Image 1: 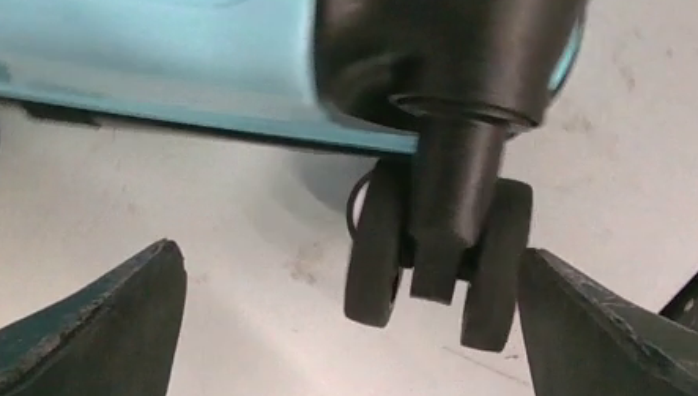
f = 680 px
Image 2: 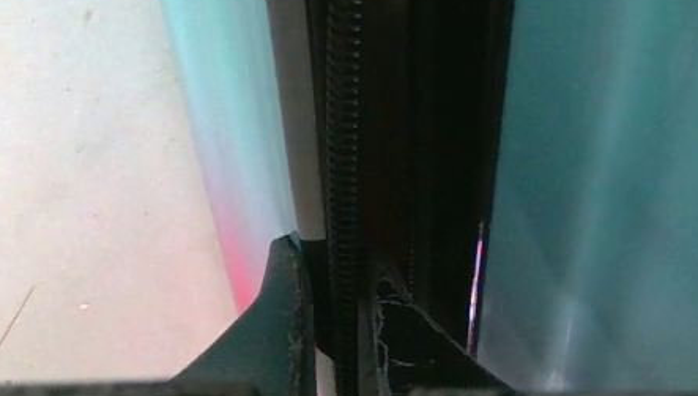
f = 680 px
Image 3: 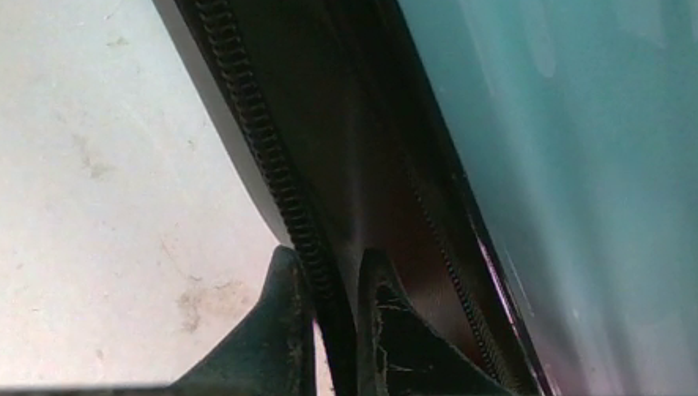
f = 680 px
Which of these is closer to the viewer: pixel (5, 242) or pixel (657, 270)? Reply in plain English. Of the two, pixel (5, 242) and pixel (657, 270), the one nearest the camera is pixel (5, 242).
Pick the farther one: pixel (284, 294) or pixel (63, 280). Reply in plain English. Of pixel (284, 294) and pixel (63, 280), the one farther from the camera is pixel (63, 280).
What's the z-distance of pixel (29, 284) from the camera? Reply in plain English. Seen from the camera, pixel (29, 284) lies at a depth of 21.0 centimeters.
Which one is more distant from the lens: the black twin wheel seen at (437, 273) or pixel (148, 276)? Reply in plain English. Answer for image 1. As for the black twin wheel seen at (437, 273) and pixel (148, 276), the farther away is the black twin wheel seen at (437, 273).
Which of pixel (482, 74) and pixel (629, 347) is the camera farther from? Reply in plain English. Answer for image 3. Of pixel (482, 74) and pixel (629, 347), the one farther from the camera is pixel (629, 347).
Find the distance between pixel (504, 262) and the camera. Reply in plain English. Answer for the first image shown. Pixel (504, 262) has a depth from the camera of 19.1 centimeters.
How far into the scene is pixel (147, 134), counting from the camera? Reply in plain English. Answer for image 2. From where the picture was taken, pixel (147, 134) is about 20.8 centimeters away.
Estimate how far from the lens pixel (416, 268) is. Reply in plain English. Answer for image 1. The distance from the camera to pixel (416, 268) is 20.0 centimeters.
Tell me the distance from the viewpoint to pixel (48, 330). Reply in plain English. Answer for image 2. The z-distance from the camera to pixel (48, 330) is 22.0 centimeters.
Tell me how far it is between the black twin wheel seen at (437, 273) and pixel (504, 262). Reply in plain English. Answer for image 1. The estimated distance from pixel (504, 262) to the black twin wheel seen at (437, 273) is 2.0 centimeters.
